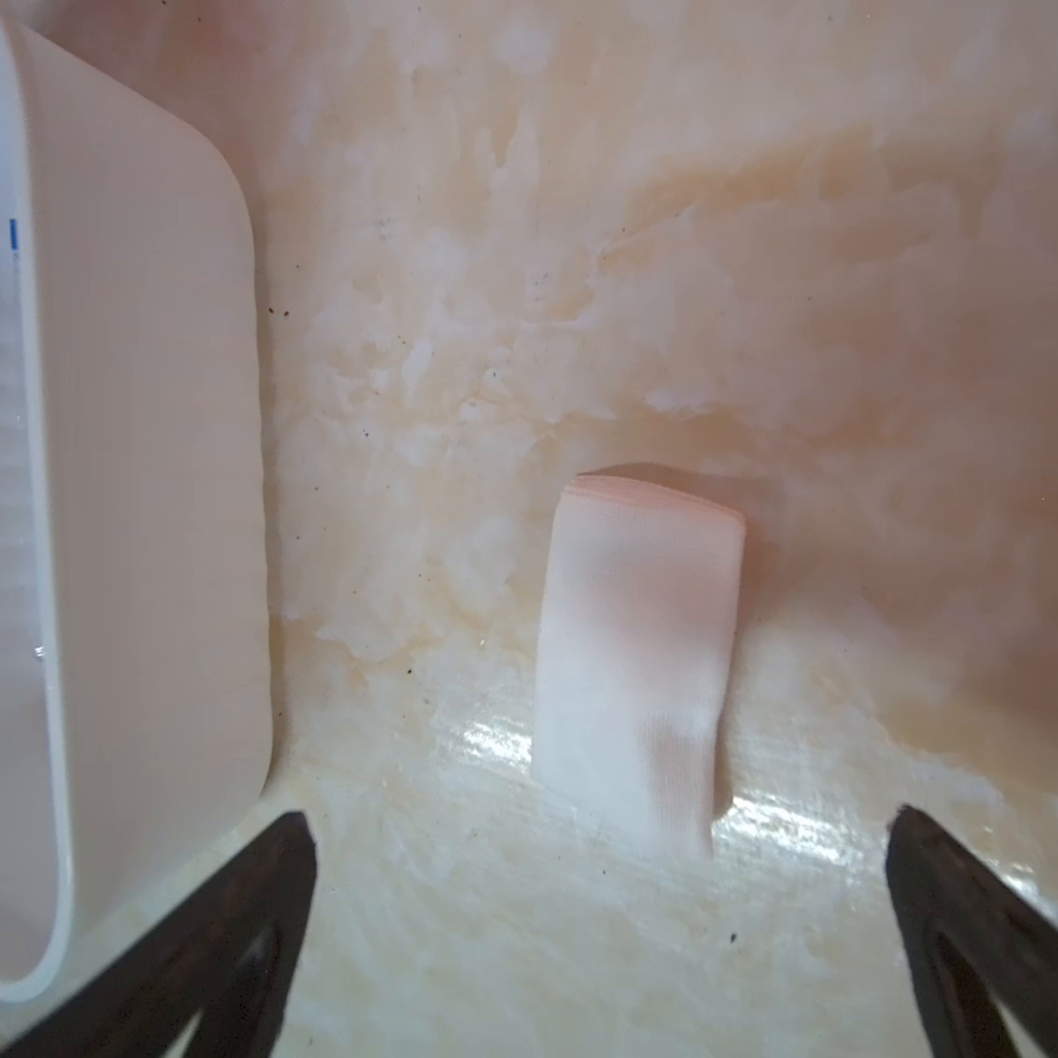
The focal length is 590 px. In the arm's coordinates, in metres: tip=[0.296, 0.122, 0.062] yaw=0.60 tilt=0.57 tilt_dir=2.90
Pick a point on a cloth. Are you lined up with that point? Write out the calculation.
Cloth: pixel (632, 659)
Where the gripper would land: (683, 726)
Error right in the image ≈ -0.013 m
Error up in the image ≈ 0.013 m
Image right, in the arm's axes = (cos(yaw), sin(yaw)) = (cos(0.60), sin(0.60)) = (0.825, 0.565)
Image up, in the arm's axes = (-sin(yaw), cos(yaw)) = (-0.565, 0.825)
Move = error right · image right + error up · image up = -0.013 · (0.825, 0.565) + 0.013 · (-0.565, 0.825) = (-0.018, 0.003) m
Target = tip + move = (0.296, 0.122) + (-0.018, 0.003) = (0.278, 0.125) m
Distance to move = √((-0.018)² + 0.003²) = 0.018 m
Lined up (within 0.02 m)? 0.018 < 0.02, so yes
